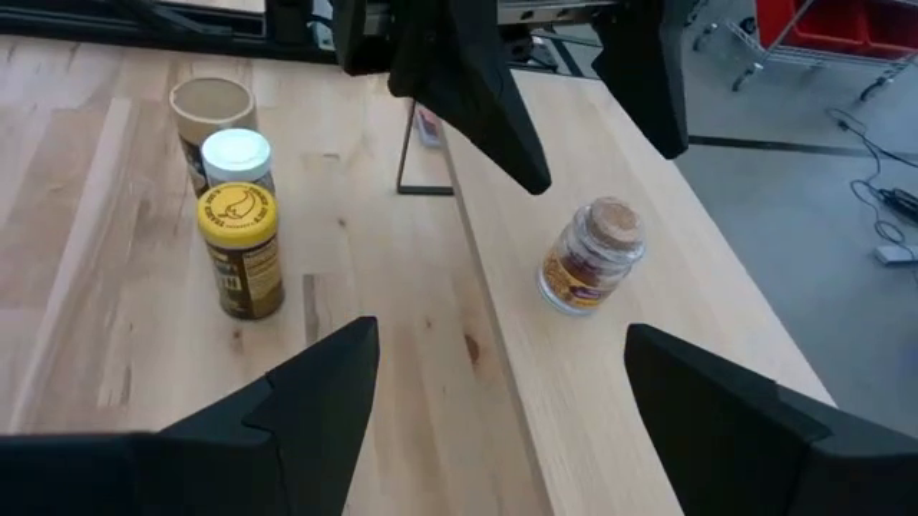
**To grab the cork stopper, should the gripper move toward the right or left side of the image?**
Right

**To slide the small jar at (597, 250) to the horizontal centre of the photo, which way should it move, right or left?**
Left

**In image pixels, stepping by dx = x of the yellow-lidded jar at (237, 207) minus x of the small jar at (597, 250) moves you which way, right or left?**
Left

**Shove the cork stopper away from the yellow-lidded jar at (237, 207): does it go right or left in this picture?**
Right

